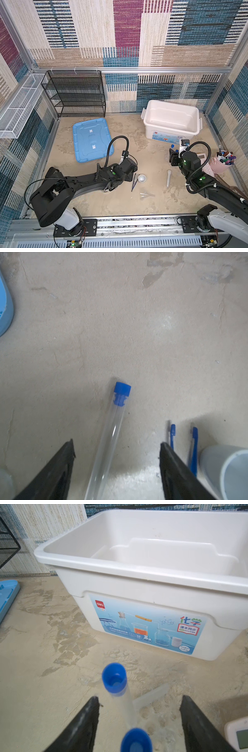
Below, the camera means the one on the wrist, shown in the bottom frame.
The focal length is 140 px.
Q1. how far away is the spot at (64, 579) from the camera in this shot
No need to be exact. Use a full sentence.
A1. From the viewpoint of this photo, the spot at (64, 579) is 23 cm away.

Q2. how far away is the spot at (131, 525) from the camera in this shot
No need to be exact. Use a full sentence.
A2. From the viewpoint of this photo, the spot at (131, 525) is 32 cm away.

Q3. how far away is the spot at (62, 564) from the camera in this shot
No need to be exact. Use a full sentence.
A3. From the viewpoint of this photo, the spot at (62, 564) is 19 cm away.

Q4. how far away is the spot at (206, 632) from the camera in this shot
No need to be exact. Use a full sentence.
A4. From the viewpoint of this photo, the spot at (206, 632) is 19 cm away.

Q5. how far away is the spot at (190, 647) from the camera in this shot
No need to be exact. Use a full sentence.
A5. From the viewpoint of this photo, the spot at (190, 647) is 23 cm away.

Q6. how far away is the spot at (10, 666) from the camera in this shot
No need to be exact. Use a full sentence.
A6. From the viewpoint of this photo, the spot at (10, 666) is 31 cm away.

